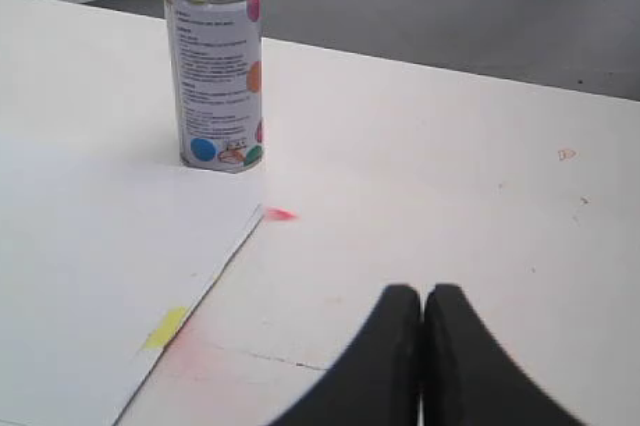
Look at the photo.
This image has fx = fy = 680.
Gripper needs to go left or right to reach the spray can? left
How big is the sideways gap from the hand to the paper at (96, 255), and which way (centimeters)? 18.6 centimetres left
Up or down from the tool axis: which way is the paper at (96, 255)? down
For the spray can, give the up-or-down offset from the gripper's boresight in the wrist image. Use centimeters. 2.3 centimetres up
